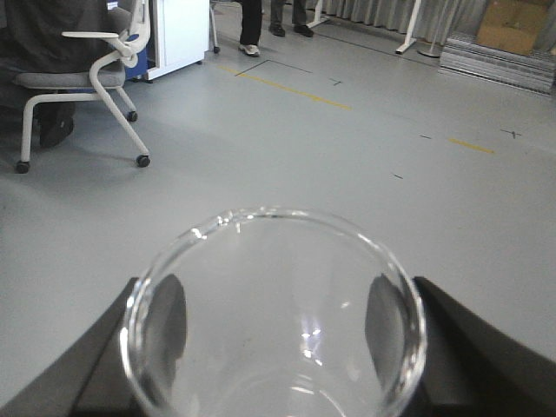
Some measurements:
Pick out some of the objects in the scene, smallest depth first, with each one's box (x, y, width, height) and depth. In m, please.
- white office chair: [16, 0, 134, 174], 1.776 m
- white cabinet: [146, 0, 63, 80], 2.974 m

